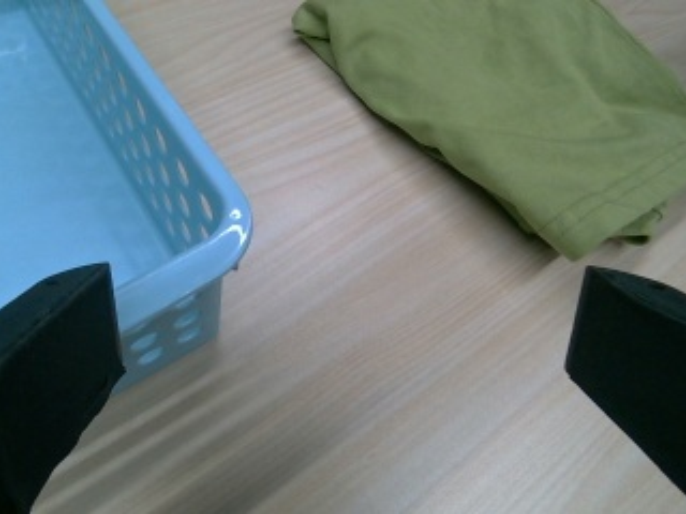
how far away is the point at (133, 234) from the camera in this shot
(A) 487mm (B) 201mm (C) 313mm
(B)
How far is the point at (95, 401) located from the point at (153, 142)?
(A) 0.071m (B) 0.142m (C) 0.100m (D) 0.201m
(C)
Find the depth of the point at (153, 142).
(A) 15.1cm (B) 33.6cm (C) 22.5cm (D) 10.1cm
(A)
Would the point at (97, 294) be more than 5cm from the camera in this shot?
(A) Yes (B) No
(A)
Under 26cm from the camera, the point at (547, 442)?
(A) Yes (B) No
(A)
